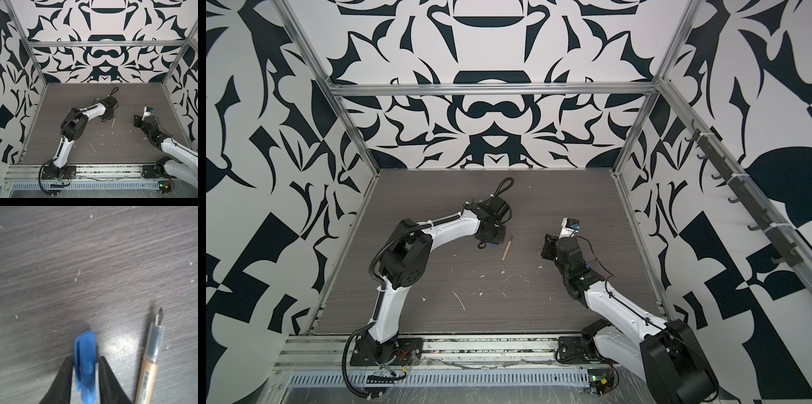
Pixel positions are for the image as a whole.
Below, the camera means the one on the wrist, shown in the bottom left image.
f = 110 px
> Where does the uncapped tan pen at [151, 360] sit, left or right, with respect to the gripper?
Right
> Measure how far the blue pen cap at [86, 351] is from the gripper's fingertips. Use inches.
0.6 in
